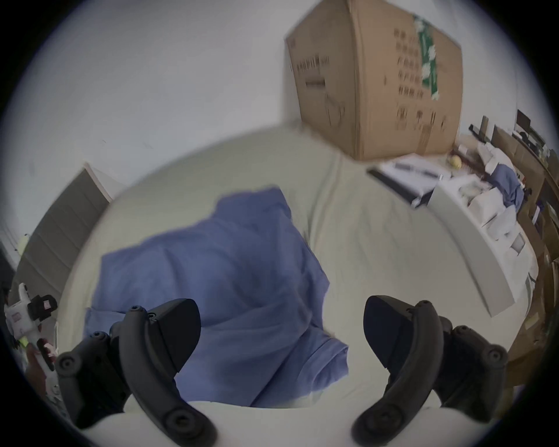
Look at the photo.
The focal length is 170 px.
(1) Depth estimate for the point at (327, 354), please. Report lengths in cm. Answer in a sentence.
Solution: From the lens, the point at (327, 354) is about 14.2 cm away.
(2) The point at (388, 278) and the point at (198, 272): how much farther off is the second one? Report lengths in cm. Answer in a sentence.
Solution: The distance from the camera to the point at (198, 272) exceeds that to the point at (388, 278) by 5.8 cm.
(3) From where this photo was taken, how far away is the point at (254, 288)? Report lengths in cm. Answer in a sentence.
Solution: Seen from the camera, the point at (254, 288) lies at a depth of 22.5 cm.
(4) I'd like the distance from the camera to the point at (377, 140). Report lengths in cm. Answer in a sentence.
Solution: From where the picture was taken, the point at (377, 140) is about 36.3 cm away.
(5) Let me know the depth of the point at (321, 366). Report lengths in cm. Answer in a sentence.
Solution: From the lens, the point at (321, 366) is about 13.2 cm away.
